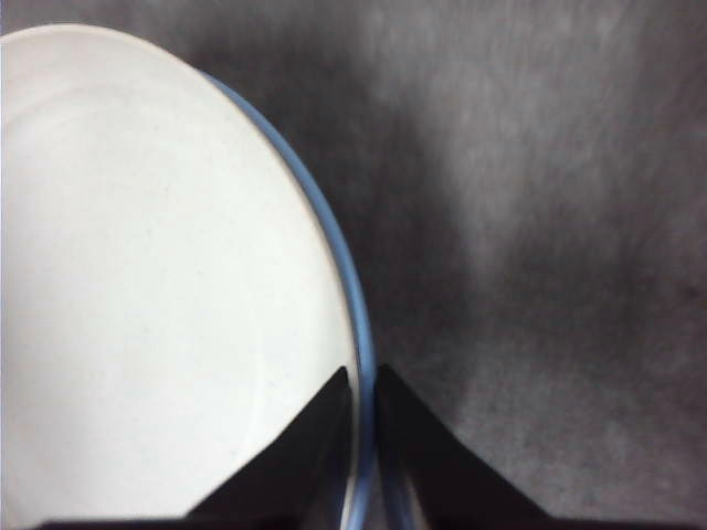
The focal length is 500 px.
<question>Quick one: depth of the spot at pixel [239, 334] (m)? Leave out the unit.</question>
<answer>0.158</answer>
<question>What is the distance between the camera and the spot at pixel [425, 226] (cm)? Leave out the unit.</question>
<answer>16.1</answer>
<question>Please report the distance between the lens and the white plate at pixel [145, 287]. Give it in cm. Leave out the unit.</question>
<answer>17.1</answer>
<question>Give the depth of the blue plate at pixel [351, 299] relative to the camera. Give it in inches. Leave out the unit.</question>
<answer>4.8</answer>
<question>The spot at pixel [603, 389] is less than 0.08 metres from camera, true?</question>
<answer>No</answer>
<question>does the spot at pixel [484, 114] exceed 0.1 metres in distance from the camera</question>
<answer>Yes</answer>
